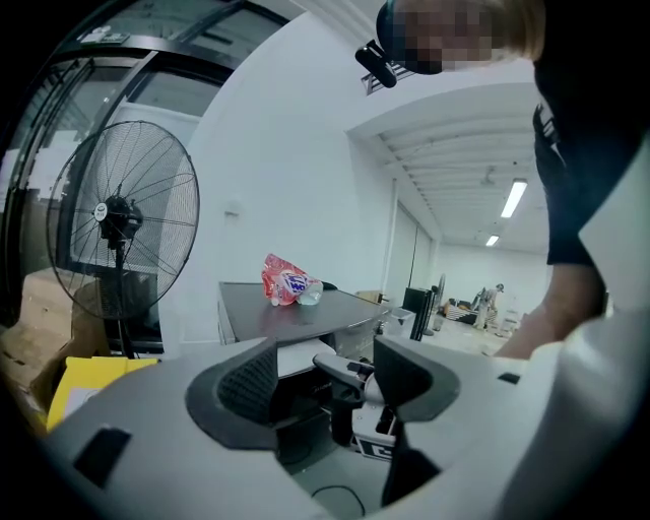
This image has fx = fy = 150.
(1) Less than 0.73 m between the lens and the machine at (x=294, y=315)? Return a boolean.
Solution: True
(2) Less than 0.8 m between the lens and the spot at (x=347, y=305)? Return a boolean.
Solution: True
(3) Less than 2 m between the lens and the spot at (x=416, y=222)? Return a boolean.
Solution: False
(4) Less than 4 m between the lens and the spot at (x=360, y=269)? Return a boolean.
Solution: True
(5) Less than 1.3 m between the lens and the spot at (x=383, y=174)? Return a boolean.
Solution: False
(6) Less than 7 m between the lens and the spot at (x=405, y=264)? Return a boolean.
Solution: True
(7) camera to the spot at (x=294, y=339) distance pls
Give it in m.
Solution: 0.31 m
